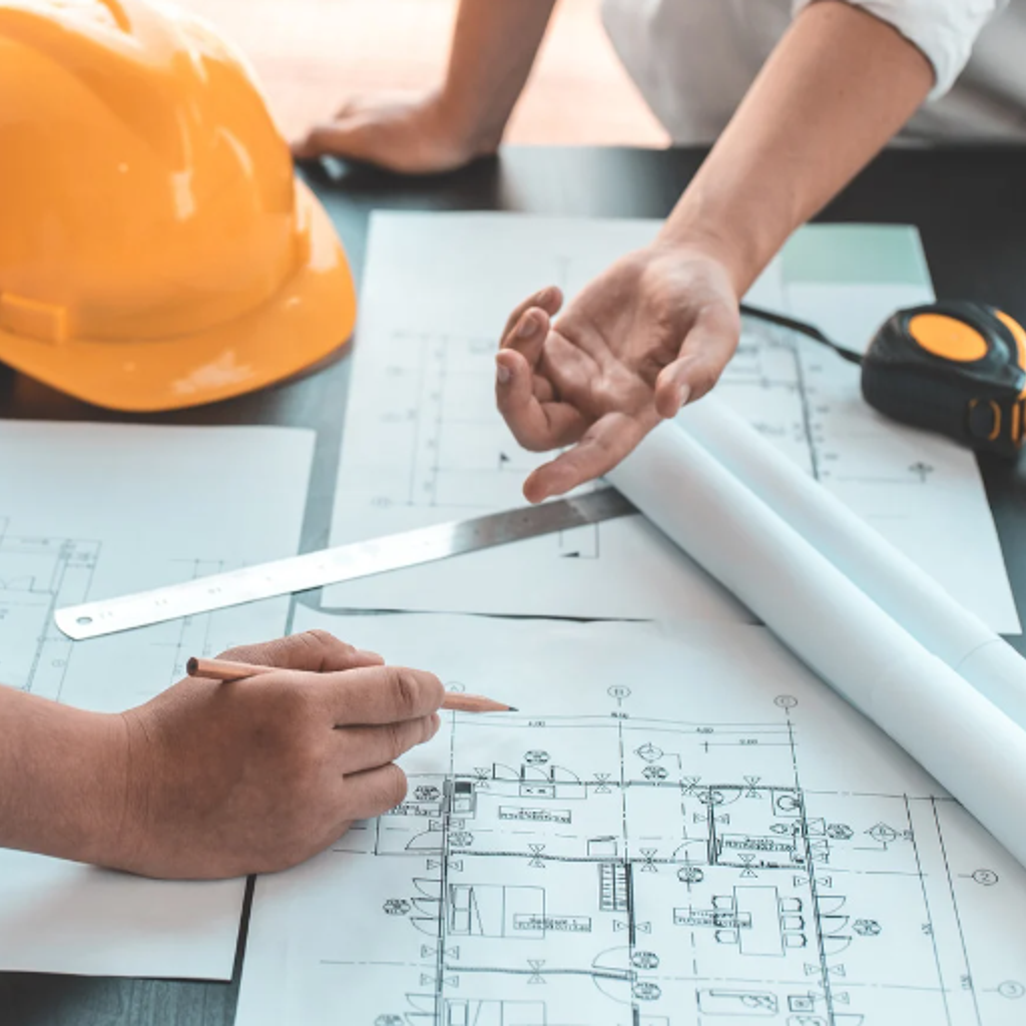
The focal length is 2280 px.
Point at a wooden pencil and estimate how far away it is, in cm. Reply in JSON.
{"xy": [251, 672], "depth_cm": 94.9}
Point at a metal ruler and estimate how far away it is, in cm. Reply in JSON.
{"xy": [339, 564], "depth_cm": 107.5}
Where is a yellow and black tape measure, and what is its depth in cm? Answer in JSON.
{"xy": [970, 381], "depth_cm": 111.1}
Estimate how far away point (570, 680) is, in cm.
101.0
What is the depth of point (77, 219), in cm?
113.2
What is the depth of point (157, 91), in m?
1.12
